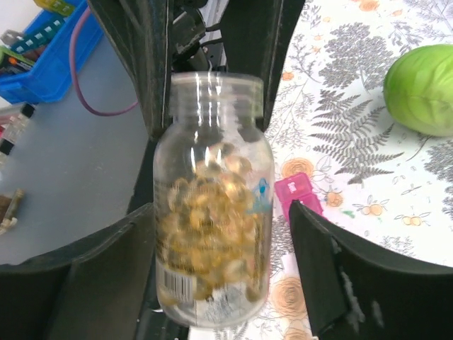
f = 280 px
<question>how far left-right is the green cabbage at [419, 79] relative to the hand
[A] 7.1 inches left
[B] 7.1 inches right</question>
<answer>[B] 7.1 inches right</answer>
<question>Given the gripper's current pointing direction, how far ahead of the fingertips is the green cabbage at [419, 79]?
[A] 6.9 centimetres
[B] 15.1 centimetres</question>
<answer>[B] 15.1 centimetres</answer>
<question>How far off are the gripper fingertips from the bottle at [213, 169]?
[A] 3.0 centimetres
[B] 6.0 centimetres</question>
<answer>[B] 6.0 centimetres</answer>
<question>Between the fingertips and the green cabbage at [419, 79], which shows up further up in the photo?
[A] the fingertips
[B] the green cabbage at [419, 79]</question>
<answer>[B] the green cabbage at [419, 79]</answer>
